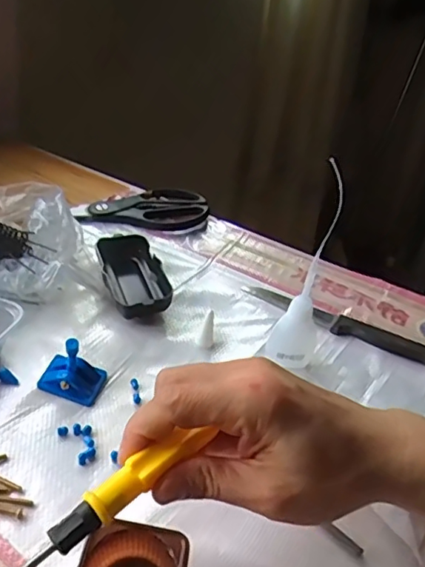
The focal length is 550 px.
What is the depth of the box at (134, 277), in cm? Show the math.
Edge pixels: (115, 236), (150, 315)
True span ≈ 8.0 cm
Apparent span = √((150 - 115)² + (315 - 236)²) = 86 px
Distance from the camera = focal length · true span / apparent span = 550 · 8.0 / 86 = 51.2 cm
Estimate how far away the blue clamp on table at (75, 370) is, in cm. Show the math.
Edge pixels: (76, 339), (42, 391)
True span ≈ 4.6 cm
Apparent span = √((76 - 42)² + (391 - 339)²) = 62 px
Distance from the camera = focal length · true span / apparent span = 550 · 4.6 / 62 = 40.8 cm
